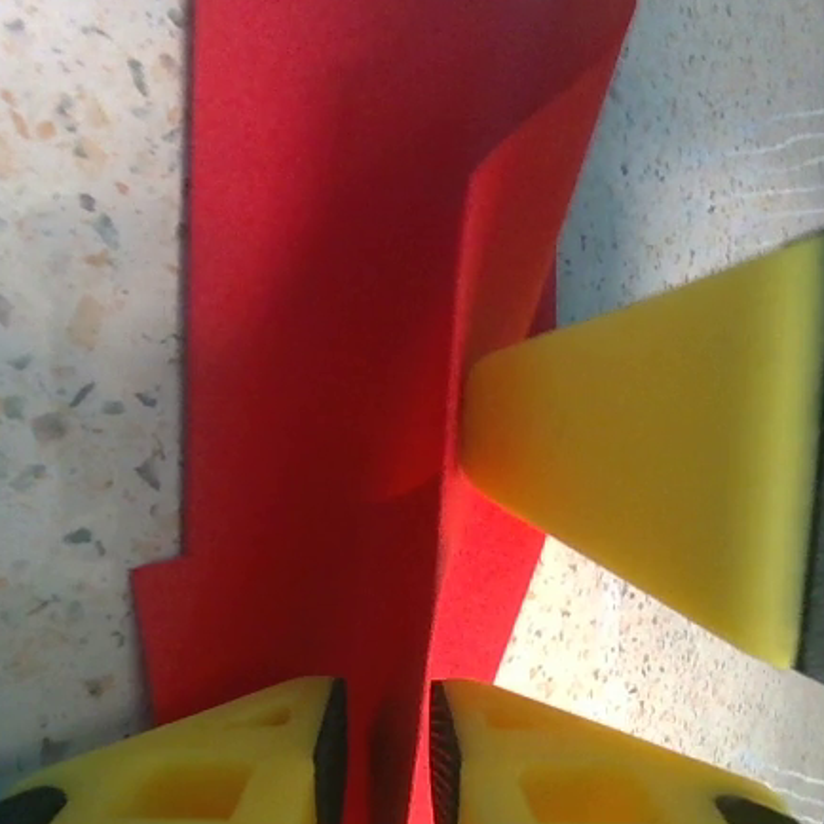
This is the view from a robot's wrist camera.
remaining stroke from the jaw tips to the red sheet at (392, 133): 0.049 metres
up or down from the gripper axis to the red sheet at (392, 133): up
